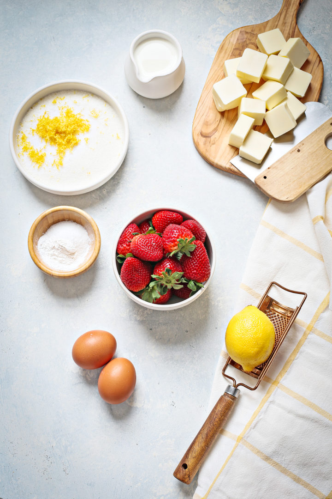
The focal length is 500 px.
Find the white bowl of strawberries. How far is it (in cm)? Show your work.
Pixel: (163, 258)
Endpoints: (113, 253), (214, 264)
Size in the image = √((214 - 113)² + (264 - 253)²) = 102 px
True size ≈ 11.8 cm
Distance = focal length × true size / size in the image = 500 × 11.8 / 102 = 57.8 cm
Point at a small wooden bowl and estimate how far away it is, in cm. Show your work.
Pixel: (56, 218)
Endpoints: (29, 234), (100, 239)
Size in the image = √((100 - 29)² + (239 - 234)²) = 71 px
True size ≈ 8.9 cm
Distance = focal length × true size / size in the image = 500 × 8.9 / 71 = 62.7 cm
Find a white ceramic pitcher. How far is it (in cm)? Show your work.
Pixel: (155, 64)
Endpoints: (152, 98), (157, 29)
Size in the image = √((157 - 152)² + (98 - 29)²) = 69 px
True size ≈ 9.1 cm
Distance = focal length × true size / size in the image = 500 × 9.1 / 69 = 65.9 cm
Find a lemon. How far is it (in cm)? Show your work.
Pixel: (250, 337)
Endpoints: (248, 370), (251, 305)
Size in the image = √((251 - 248)² + (370 - 305)²) = 65 px
True size ≈ 7.6 cm
Distance = focal length × true size / size in the image = 500 × 7.6 / 65 = 58.5 cm
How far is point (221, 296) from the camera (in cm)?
65.2
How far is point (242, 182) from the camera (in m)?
0.664
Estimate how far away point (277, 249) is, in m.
0.645
